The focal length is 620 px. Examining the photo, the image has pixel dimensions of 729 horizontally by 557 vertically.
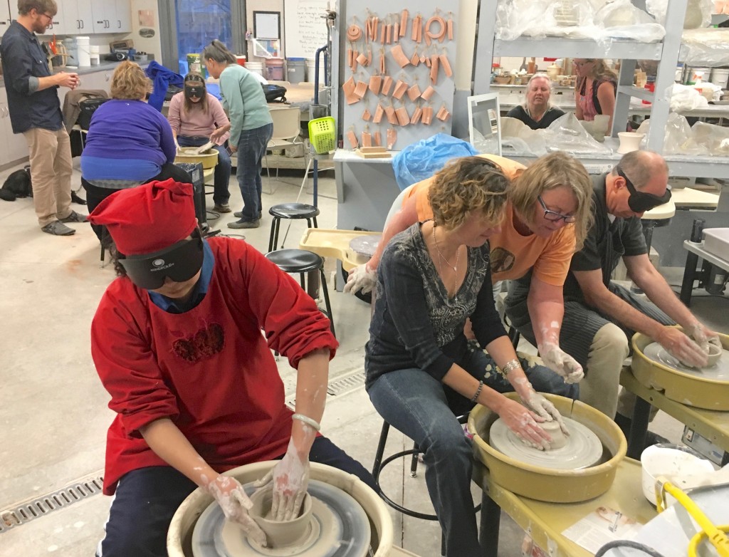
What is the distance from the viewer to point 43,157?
458 centimetres

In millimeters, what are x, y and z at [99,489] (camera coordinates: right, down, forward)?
(-926, 737, 2170)

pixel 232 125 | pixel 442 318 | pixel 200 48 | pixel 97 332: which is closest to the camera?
pixel 97 332

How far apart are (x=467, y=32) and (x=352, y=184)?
1056 mm

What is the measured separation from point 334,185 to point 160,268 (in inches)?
210

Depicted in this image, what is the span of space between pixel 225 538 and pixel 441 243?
945mm

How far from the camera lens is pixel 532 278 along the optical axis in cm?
212

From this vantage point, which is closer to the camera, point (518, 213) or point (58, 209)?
point (518, 213)

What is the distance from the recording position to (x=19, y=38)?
4.30 metres

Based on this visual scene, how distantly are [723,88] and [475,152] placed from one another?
4.39m

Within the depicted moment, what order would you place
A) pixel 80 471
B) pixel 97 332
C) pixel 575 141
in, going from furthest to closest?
pixel 575 141 → pixel 80 471 → pixel 97 332

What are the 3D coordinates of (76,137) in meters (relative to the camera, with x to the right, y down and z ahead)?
(-2.92, -1.43, 6.31)

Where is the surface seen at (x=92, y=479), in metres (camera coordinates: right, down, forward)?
(-0.98, 0.72, 2.23)

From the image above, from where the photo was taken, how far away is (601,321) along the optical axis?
214 cm

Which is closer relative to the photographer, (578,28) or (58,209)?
(578,28)

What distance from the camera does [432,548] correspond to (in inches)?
76.7

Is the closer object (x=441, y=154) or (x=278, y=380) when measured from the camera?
(x=278, y=380)

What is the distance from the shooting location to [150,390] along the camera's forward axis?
1.36 metres

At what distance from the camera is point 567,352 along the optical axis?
2.19 metres

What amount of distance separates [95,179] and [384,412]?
2.74 meters

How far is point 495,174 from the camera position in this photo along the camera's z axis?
167 cm

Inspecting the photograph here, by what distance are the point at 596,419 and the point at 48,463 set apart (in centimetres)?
193

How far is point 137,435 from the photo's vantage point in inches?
54.5
